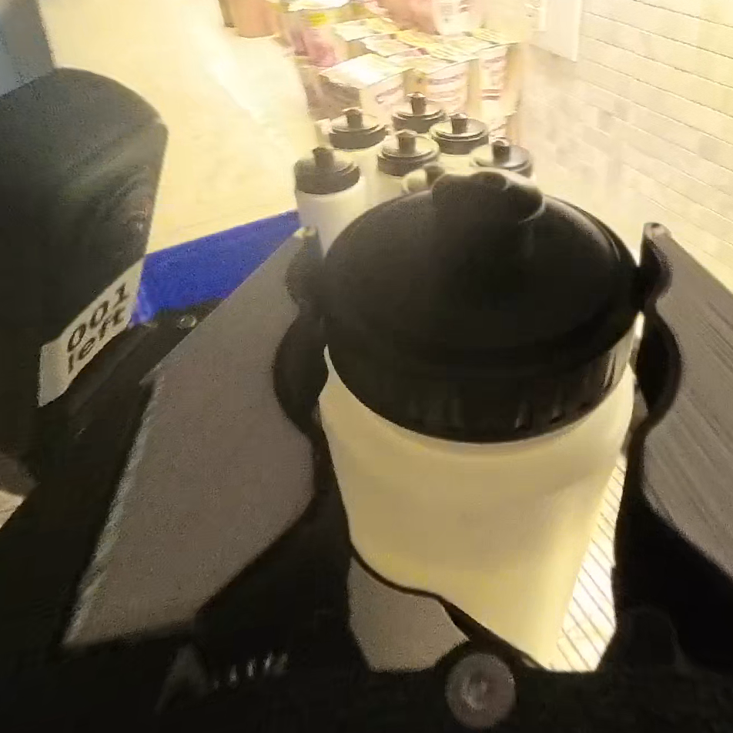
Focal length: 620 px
Query: Need the farther of the surface at column 400, row 377 and the surface at column 604, row 148 from the camera.
Result: The surface at column 604, row 148 is further.
Query: Is the surface at column 51, row 91 further back in the scene than the blue crate @ column 219, row 256?
Result: no
Query: Find the depth of the surface at column 98, row 202. No need to be exact.
Result: Its depth is about 139 mm.
Query: how much behind the surface at column 326, row 463 is the surface at column 508, row 166
No need to be exact.
Result: It's 484 mm deeper.
Query: depth of the surface at column 35, row 86
No need to be exact.
Result: It's about 133 mm away.
